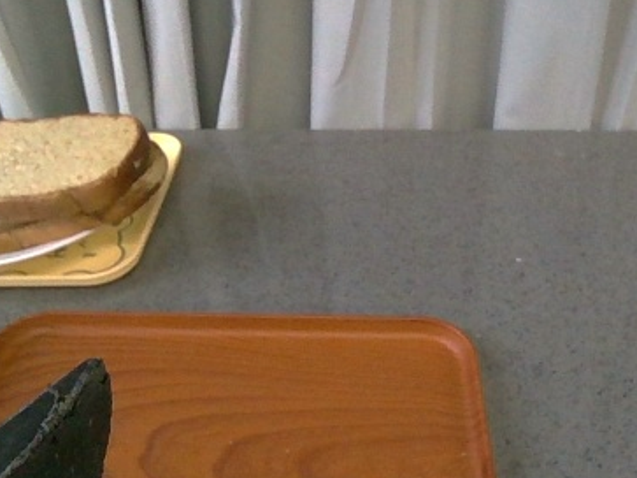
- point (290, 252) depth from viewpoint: 54.0 centimetres
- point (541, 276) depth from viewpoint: 50.4 centimetres
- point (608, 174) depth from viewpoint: 61.9 centimetres
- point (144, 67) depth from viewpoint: 68.9 centimetres
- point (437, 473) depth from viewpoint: 36.8 centimetres
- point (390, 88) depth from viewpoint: 66.8 centimetres
